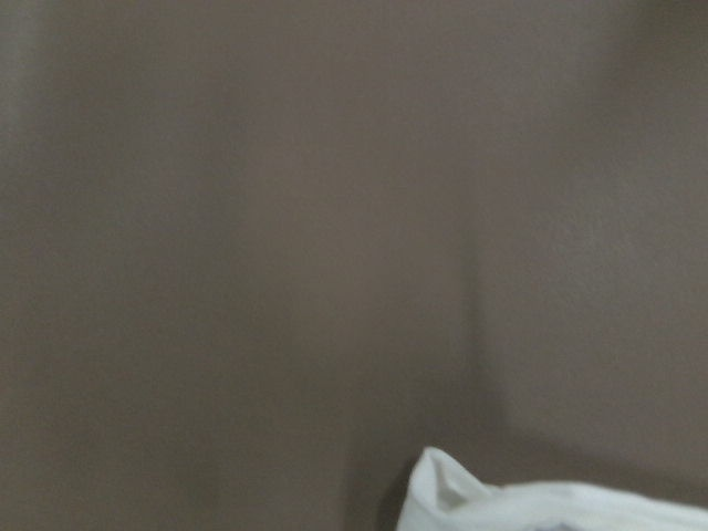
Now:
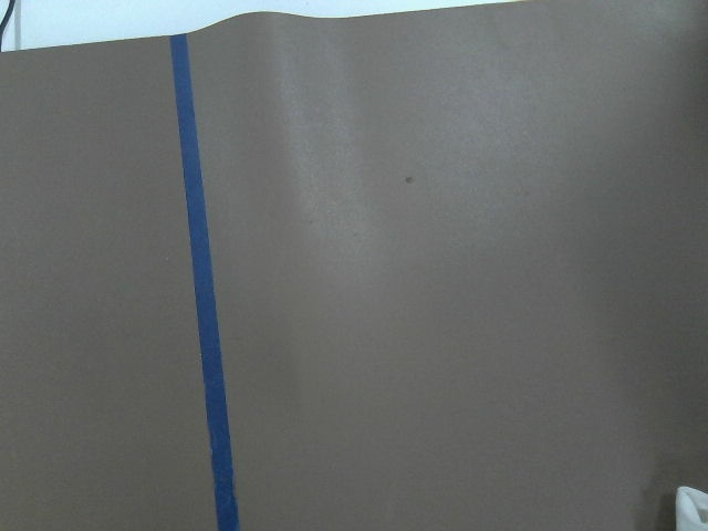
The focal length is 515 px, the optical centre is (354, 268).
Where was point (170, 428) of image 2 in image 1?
out of view
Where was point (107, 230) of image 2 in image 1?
out of view
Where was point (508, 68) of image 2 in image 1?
out of view
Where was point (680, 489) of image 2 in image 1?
[426, 452]
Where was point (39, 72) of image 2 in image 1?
out of view
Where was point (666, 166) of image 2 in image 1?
[590, 42]
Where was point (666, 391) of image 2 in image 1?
[474, 323]
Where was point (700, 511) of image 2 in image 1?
[445, 493]
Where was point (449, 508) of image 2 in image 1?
[112, 383]
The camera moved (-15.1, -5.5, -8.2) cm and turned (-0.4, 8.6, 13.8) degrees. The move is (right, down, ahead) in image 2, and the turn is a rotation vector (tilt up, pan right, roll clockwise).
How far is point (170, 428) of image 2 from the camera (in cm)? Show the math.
Match in image 1: out of view, so can't triangulate
Estimated depth ≈ 25.8 cm
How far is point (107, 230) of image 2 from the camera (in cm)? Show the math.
Match in image 1: out of view, so can't triangulate
Estimated depth ≈ 28.4 cm
